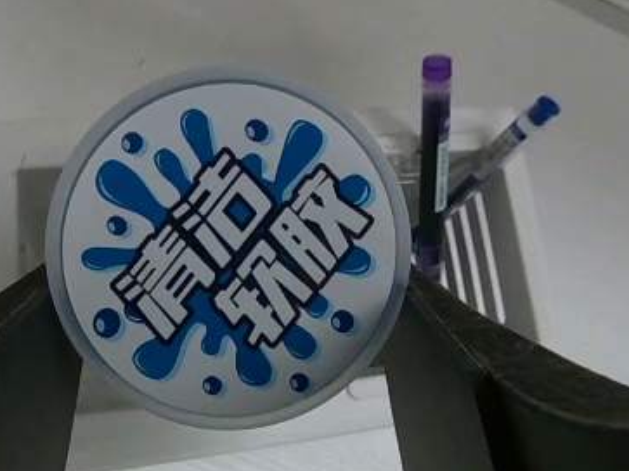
- I'd like the distance from the camera to the round blue-and-white tape-like roll at (227,248). Give it in metres.
= 0.115
- ok so the point at (276,146) and the purple pen at (434,144), which one is further away from the camera in this shot
= purple pen at (434,144)
- Could you check which is nearer to the camera, the point at (517,470) or the blue pen at (492,154)?
= point at (517,470)
- How far from the camera would you say the point at (518,125) is, in metres?
= 0.244
- Does the point at (295,452) appear closer to the camera than the organizer at (491,265) in this picture? Return a boolean.
= false
- what depth is the point at (276,243) at
Give it in metres.
= 0.116
- Camera distance of the point at (63,111), in metres?
= 0.335
